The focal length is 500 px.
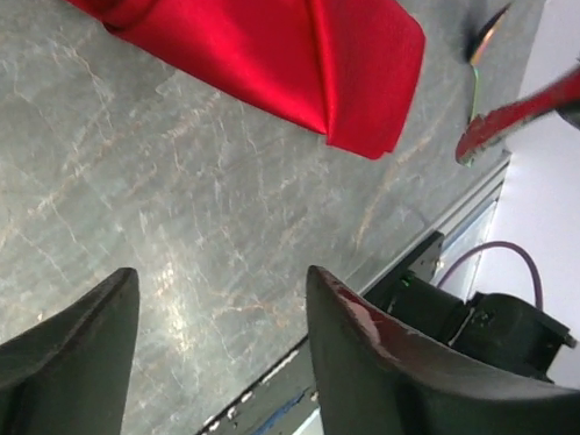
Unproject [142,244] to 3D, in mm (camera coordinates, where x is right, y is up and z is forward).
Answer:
(-71, -13, 233)

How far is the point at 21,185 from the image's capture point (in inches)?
6.75

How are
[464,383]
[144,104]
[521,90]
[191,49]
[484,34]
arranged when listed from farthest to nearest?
[521,90] > [484,34] > [144,104] > [191,49] > [464,383]

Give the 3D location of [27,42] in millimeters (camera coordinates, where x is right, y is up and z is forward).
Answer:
(-86, 58, 155)

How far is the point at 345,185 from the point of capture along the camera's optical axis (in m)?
0.375

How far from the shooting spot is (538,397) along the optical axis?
0.144 feet

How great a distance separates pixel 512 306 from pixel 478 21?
24.7 centimetres

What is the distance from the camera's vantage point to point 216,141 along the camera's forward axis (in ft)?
0.807

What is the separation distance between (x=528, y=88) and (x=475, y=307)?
0.315 meters

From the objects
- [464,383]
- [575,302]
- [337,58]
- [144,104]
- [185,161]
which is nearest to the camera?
[464,383]

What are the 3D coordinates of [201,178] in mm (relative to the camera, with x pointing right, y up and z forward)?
(-45, 20, 248)

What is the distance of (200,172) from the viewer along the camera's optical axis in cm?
24.5

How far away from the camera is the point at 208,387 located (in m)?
0.332

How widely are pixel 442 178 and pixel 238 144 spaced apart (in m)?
0.328

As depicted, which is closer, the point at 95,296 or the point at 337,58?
the point at 95,296

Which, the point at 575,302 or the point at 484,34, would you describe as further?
the point at 575,302

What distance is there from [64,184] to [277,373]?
0.893 feet

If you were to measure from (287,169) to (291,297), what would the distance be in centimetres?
11.1

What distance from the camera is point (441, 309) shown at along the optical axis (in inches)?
19.52

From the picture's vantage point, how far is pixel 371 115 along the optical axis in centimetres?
31.1

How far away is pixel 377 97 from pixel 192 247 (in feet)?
0.464

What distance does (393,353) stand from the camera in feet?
0.284

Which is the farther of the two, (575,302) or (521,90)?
(575,302)
